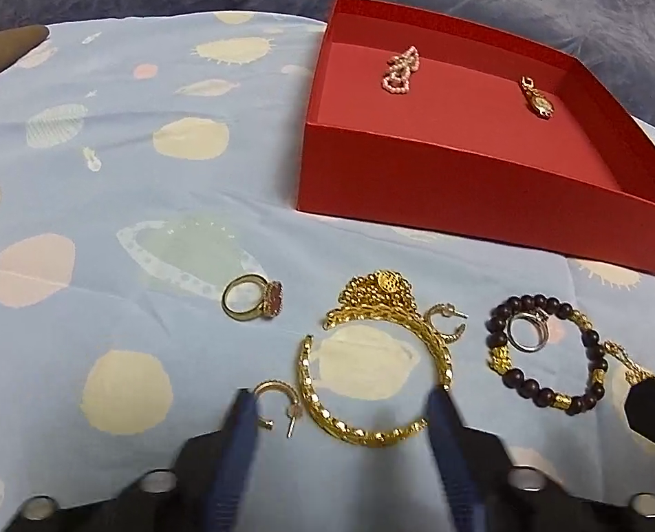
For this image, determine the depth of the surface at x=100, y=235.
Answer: About 17.9 cm from the camera.
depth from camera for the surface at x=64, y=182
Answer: It's roughly 19.8 cm from the lens.
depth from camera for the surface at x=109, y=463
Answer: Roughly 11.8 cm.
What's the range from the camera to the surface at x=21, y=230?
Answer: It's roughly 17.4 cm from the lens.
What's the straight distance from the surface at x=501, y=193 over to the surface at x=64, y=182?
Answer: roughly 22.5 cm
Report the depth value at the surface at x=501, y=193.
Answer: Its depth is about 18.5 cm.
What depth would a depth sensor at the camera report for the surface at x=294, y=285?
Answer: Roughly 17.6 cm from the viewpoint.
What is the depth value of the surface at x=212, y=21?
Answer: Looks like 35.3 cm.
